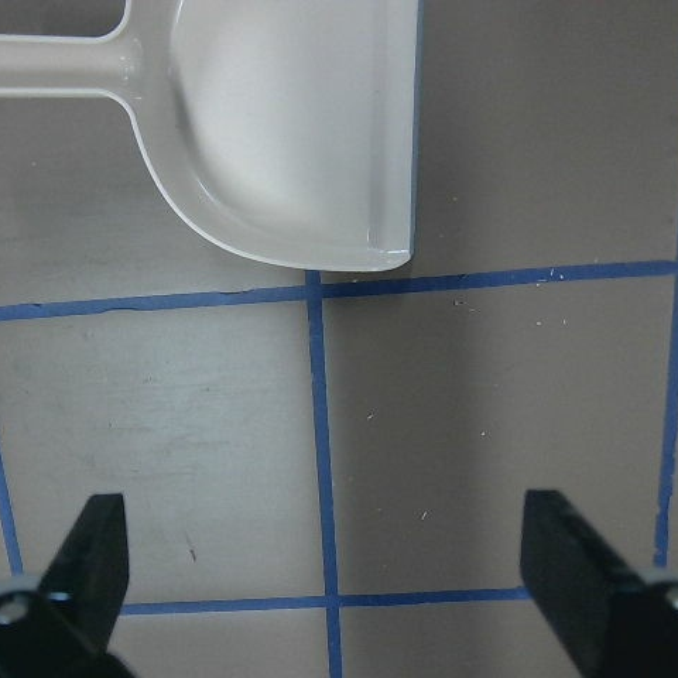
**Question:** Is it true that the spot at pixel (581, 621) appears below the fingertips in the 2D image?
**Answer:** Yes

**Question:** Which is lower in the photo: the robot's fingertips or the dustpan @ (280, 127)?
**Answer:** The robot's fingertips

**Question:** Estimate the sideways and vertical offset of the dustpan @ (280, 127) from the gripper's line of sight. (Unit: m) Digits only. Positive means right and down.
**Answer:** -0.016, -0.113

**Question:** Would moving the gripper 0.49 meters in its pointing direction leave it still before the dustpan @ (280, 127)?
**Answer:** No

